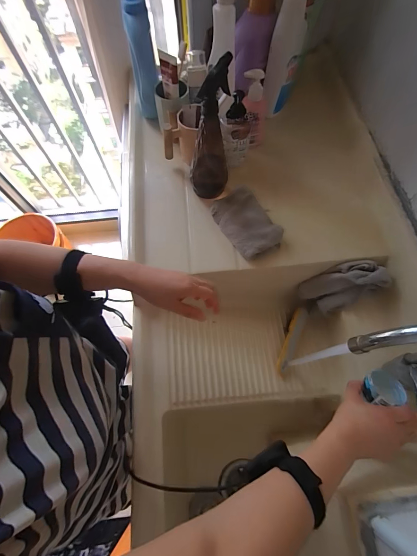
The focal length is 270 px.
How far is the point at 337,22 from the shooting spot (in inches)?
28.61

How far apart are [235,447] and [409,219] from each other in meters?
0.615

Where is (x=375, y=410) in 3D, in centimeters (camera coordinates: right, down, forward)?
(24.3, 19.3, 40.0)

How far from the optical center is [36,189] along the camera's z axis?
4.941ft

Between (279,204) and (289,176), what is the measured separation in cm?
7.9

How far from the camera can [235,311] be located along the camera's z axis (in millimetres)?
637

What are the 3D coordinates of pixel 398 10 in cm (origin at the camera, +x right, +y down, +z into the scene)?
(45.1, -63.7, 65.4)

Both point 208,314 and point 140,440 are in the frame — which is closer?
point 140,440

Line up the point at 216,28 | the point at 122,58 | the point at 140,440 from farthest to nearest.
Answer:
the point at 122,58 > the point at 216,28 > the point at 140,440

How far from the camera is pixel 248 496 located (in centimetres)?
31.7

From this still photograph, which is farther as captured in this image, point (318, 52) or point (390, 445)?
point (318, 52)

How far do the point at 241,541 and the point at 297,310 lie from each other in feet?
1.451

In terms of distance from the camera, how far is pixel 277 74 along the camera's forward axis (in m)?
0.639

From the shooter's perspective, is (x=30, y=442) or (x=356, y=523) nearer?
(x=30, y=442)

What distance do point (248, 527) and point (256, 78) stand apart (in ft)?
2.419

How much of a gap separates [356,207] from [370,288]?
176 millimetres

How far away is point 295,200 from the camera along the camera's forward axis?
2.039ft

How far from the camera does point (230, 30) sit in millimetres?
560

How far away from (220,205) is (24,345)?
444 mm

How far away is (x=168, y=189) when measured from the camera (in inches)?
30.54

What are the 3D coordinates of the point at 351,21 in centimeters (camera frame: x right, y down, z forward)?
(37.2, -66.8, 71.5)

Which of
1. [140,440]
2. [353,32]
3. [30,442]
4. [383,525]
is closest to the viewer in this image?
[30,442]

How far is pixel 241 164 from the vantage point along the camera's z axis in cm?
64.9
